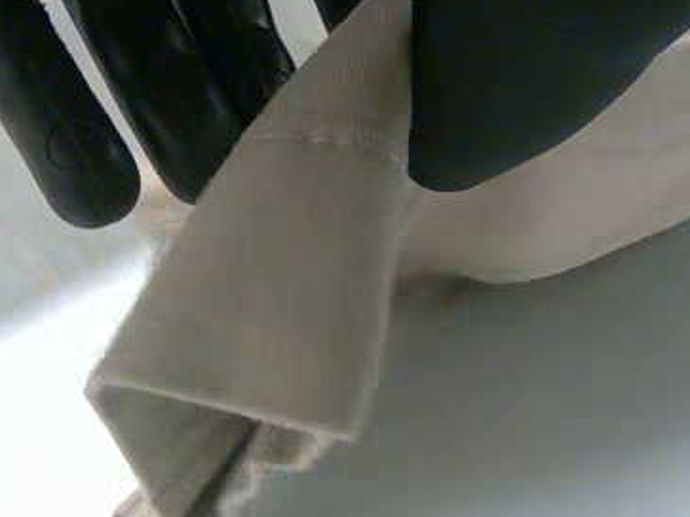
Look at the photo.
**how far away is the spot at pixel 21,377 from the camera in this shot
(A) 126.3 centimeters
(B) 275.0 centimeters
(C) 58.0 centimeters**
C

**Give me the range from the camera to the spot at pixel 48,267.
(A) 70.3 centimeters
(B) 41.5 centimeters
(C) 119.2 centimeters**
A

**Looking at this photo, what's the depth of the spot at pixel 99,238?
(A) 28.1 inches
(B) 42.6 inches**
A

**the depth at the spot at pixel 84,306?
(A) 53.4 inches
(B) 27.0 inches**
B

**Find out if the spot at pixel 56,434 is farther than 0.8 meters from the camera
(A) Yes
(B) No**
B

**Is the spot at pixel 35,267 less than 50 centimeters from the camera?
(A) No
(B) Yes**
A

